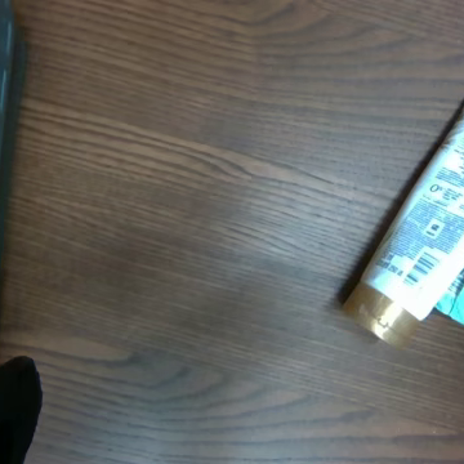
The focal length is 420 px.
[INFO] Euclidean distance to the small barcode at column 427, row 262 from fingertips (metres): 0.211
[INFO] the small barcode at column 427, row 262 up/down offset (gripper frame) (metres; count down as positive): 0.064
